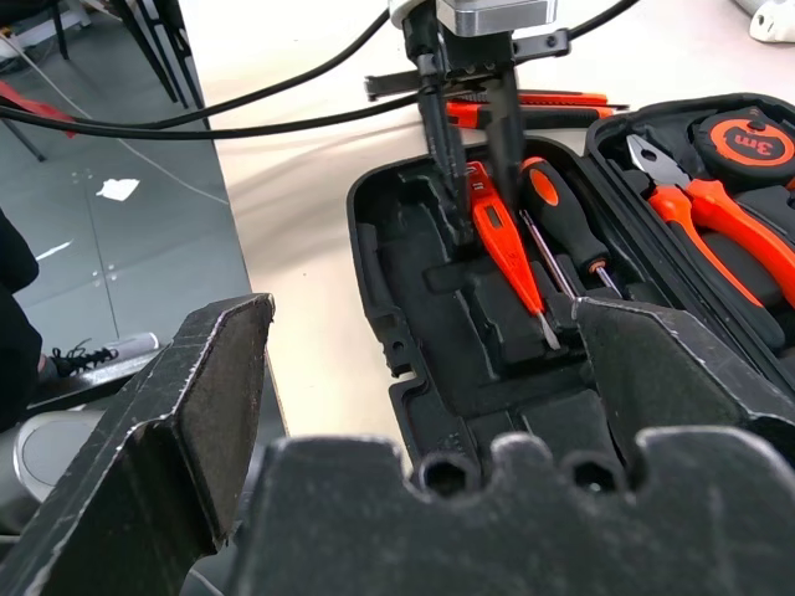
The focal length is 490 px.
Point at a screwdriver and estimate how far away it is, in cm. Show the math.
Pixel: (492, 220)
Endpoints: (496, 264), (523, 251)
Apparent size = sqrt((523 - 496)^2 + (264 - 251)^2) = 30 px
Physical size: about 1.5 cm
Depth = focal length * physical size / apparent size = 490 * 1.5 / 30 = 24.5 cm
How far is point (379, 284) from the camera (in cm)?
24.1
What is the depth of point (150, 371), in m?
0.06
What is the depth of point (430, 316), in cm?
25.0
